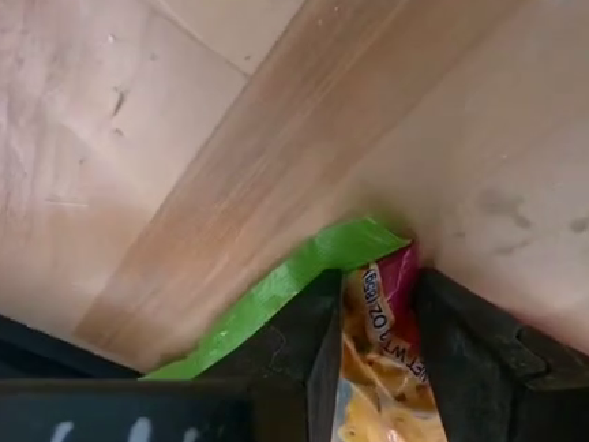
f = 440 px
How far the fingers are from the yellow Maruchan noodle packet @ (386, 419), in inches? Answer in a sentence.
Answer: The Euclidean distance from the gripper fingertips to the yellow Maruchan noodle packet @ (386, 419) is 1.2 inches.
